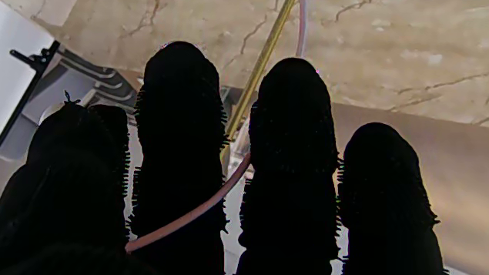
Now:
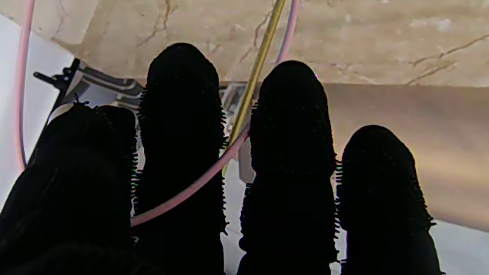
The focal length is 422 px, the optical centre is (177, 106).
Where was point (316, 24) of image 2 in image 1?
[306, 41]
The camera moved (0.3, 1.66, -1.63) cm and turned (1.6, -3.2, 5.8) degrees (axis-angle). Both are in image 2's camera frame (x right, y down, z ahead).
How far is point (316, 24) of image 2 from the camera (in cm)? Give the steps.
Same point in image 1: (306, 41)
Lens distortion: small
Corrected for the turn = (306, 41) rotated by (-1.6, 3.2, -5.8) degrees = (325, 38)
Disparity in y = 38 − 24 = 14 px
Pixels from centre = 38 − 106 = -68 px
Depth = (focal length × move down − pixels from centre × move ahead) / disparity = (422 × 1.66 − (-68) × (-1.63)) / 14 = (700.52 − 110.84) / 14 = 589.68 / 14 = 42.1 cm
